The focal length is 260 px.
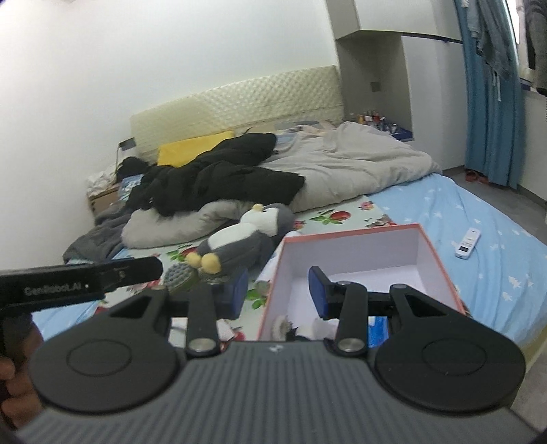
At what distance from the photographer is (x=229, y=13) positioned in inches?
63.85

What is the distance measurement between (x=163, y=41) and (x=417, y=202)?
2.209m

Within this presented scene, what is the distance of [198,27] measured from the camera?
164.4 centimetres

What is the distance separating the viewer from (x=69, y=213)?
1.447m

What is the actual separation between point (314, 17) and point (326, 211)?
189.2 cm

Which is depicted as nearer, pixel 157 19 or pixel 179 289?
pixel 179 289

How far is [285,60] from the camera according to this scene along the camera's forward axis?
186.5 cm

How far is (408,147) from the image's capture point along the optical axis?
111.9 cm

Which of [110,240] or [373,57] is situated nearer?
[110,240]

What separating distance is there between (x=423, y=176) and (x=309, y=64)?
1.524 meters

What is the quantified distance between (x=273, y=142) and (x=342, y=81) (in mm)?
1264

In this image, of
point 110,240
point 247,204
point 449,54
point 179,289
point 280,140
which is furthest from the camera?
point 449,54

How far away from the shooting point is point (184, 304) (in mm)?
91

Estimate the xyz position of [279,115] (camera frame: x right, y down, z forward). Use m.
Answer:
(0.019, -0.792, 1.977)

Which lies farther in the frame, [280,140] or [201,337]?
[280,140]

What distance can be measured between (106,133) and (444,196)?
253.5 cm

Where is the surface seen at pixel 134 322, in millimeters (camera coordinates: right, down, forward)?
(-44, 34, 64)

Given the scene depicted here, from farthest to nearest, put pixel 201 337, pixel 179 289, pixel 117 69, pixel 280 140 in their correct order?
pixel 117 69 > pixel 280 140 > pixel 179 289 > pixel 201 337

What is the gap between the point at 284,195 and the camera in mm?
801

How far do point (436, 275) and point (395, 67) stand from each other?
1.917 meters

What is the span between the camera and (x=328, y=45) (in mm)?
1840

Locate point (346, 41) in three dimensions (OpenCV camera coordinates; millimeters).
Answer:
(587, -1459, 1760)

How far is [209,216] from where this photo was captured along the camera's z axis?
32.91 inches
